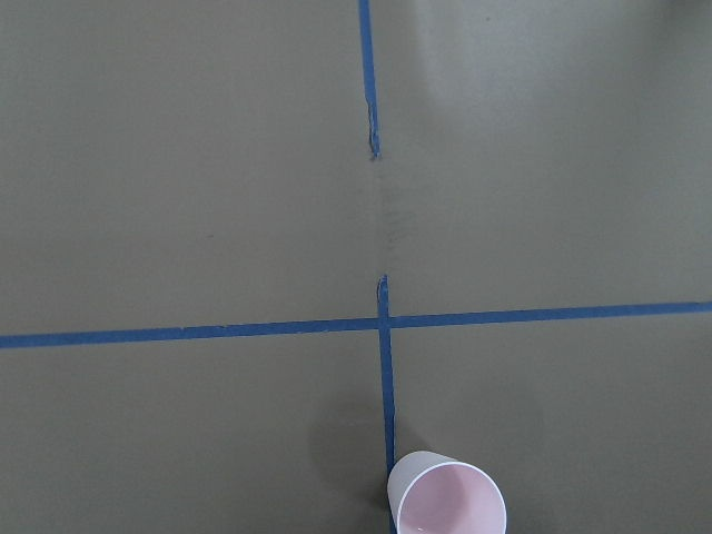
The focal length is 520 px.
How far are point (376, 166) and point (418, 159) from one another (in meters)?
0.036

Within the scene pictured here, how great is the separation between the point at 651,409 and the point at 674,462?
4.6 centimetres

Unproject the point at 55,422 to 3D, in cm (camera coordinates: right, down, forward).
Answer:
(-21.9, 11.0, 37.4)

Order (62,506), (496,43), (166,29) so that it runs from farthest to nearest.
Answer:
(496,43) → (166,29) → (62,506)

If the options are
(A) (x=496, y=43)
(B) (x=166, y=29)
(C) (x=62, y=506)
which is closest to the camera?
(C) (x=62, y=506)

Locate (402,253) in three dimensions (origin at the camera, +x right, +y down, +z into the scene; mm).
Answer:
(37, -14, 415)

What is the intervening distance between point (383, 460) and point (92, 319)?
242 millimetres

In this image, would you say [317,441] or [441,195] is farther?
[441,195]

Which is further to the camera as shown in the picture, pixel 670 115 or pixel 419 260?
pixel 670 115

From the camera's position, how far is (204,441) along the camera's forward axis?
0.384 meters

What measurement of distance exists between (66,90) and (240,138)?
138 millimetres

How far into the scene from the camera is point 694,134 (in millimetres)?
455

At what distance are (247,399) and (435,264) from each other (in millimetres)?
180

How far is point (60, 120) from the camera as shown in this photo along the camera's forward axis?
1.303 feet

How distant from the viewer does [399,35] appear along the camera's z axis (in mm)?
436

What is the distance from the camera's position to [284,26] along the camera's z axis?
42.5 centimetres

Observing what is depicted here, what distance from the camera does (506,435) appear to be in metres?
0.408

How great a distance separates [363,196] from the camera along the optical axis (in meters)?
0.417

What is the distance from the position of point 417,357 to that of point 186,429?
0.599 ft

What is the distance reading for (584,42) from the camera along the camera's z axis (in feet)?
1.486

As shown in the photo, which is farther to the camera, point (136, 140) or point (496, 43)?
point (496, 43)

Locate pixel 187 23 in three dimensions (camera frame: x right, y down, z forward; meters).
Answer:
(-0.136, -0.198, 0.416)

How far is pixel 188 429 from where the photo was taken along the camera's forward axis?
1.258 ft
